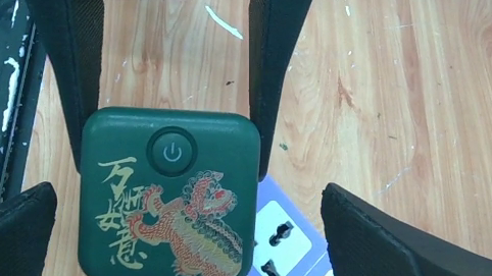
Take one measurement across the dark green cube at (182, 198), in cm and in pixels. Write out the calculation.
Real size ≈ 5.4 cm
Edges: (80, 193), (255, 202)
Apparent size = √((255 − 80)² + (202 − 193)²) = 175 px
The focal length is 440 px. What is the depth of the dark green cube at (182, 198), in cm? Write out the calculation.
Distance = focal length × real size / apparent size = 440 × 5.4 / 175 = 13.6 cm
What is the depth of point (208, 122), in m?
0.136
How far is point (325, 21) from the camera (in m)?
0.332
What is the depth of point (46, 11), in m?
0.130
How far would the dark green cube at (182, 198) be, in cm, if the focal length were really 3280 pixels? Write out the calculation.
Distance = focal length × real size / apparent size = 3280 × 5.4 / 175 = 101.2 cm
